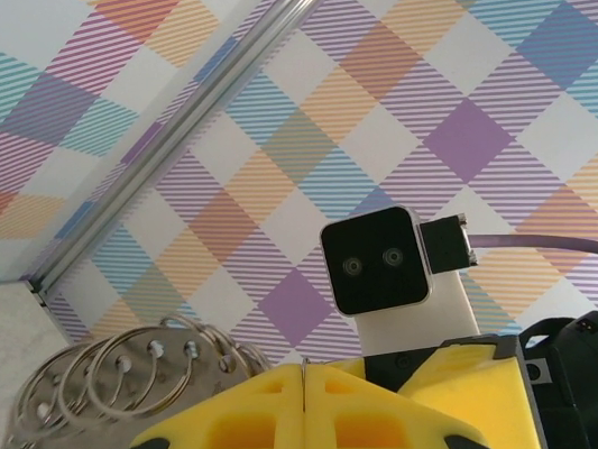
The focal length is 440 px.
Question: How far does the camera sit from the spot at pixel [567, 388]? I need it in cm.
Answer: 15.6 centimetres.

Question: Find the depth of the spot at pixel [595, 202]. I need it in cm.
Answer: 57.5 centimetres.

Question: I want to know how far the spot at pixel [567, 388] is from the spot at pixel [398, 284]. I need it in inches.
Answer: 2.8 inches.

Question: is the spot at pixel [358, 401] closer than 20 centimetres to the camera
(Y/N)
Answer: Y.

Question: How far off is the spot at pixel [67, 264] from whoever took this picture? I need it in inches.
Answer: 30.0 inches.

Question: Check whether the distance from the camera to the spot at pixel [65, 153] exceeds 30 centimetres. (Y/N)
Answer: Y.

